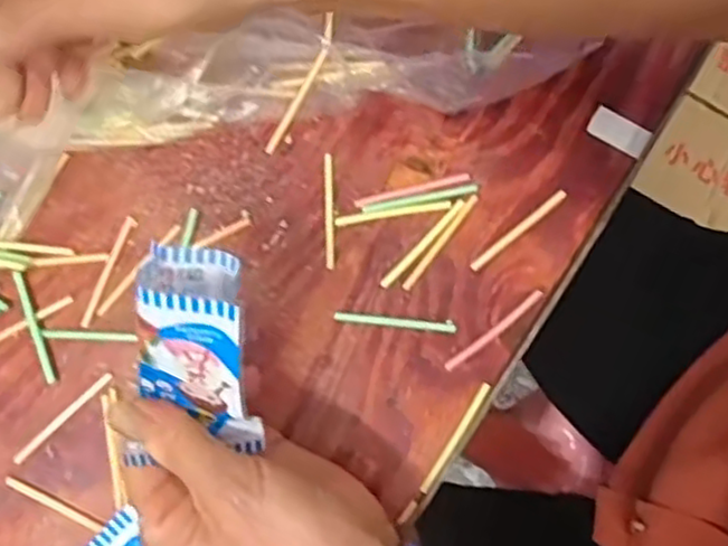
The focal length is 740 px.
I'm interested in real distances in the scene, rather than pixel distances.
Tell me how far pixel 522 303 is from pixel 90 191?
0.236 meters

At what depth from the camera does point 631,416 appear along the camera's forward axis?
1.784 feet

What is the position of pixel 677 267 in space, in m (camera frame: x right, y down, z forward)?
(0.229, -0.004, 0.549)

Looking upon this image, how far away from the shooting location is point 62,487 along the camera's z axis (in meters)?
0.374

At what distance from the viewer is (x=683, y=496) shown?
1.253 feet

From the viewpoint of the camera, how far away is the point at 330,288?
0.386 m

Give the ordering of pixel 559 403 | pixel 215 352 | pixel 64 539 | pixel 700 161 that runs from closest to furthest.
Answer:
pixel 215 352 → pixel 64 539 → pixel 559 403 → pixel 700 161

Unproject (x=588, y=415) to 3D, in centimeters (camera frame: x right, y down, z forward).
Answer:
(16.3, 10.2, 54.9)

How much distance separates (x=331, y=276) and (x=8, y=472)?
18.7 cm

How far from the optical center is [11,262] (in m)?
0.381

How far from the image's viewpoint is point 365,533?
29.7cm

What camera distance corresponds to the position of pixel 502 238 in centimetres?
39.2

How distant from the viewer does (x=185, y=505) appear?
0.295 m

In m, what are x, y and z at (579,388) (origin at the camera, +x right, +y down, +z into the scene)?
(0.158, 0.084, 0.556)

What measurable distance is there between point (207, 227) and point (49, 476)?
14.5 cm

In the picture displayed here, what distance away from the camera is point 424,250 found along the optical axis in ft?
1.270

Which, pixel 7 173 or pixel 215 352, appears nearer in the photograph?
pixel 215 352

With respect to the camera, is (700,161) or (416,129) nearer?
(416,129)

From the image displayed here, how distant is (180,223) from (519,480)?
38.3cm

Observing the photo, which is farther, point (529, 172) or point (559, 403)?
point (559, 403)

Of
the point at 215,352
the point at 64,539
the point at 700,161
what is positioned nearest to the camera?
the point at 215,352

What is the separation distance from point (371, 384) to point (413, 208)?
94mm

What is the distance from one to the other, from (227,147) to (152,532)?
0.651 feet
